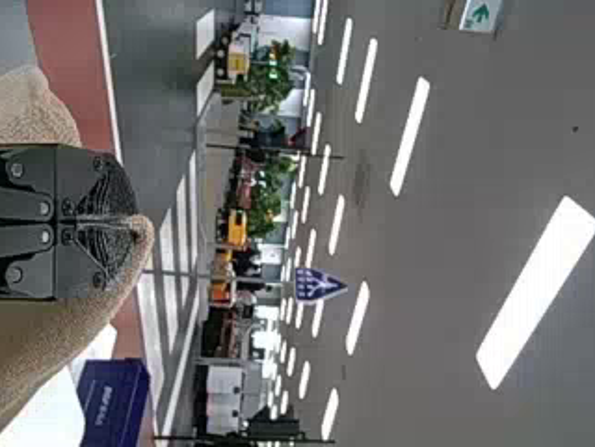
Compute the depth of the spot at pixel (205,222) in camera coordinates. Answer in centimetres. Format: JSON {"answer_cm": 814.8}
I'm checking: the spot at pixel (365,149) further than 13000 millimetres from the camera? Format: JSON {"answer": false}
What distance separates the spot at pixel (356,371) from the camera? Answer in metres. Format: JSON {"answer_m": 5.740}
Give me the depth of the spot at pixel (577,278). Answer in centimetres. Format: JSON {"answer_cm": 201.2}
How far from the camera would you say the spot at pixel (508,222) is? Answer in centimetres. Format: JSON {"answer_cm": 259.5}
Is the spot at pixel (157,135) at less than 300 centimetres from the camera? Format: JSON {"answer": false}
